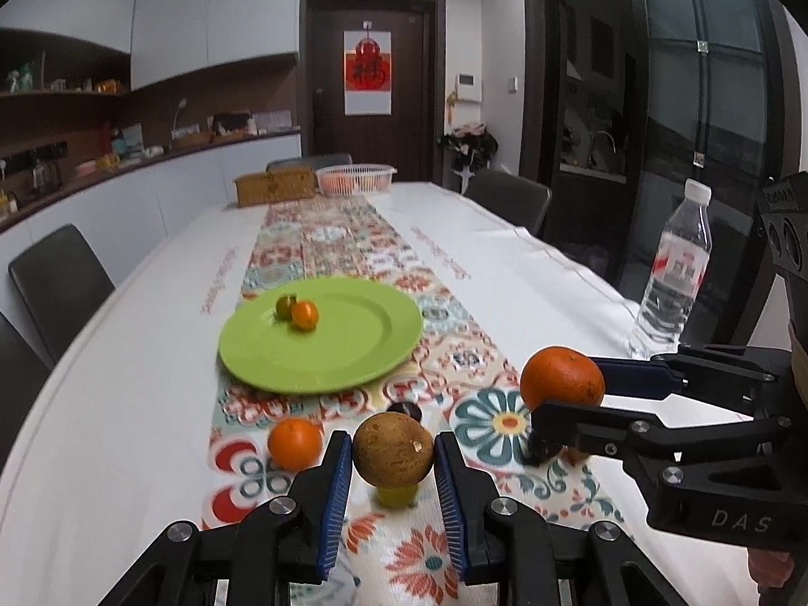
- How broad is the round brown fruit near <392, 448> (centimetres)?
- Approximately 2.6 centimetres.
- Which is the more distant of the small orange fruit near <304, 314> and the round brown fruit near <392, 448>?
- The small orange fruit.
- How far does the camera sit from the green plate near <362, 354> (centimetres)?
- Approximately 33.8 centimetres.
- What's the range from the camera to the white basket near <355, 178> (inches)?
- Approximately 37.0 inches.
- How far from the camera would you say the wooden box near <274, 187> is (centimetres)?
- Approximately 93.8 centimetres.
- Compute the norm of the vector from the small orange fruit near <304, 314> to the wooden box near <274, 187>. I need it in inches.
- Approximately 31.1 inches.
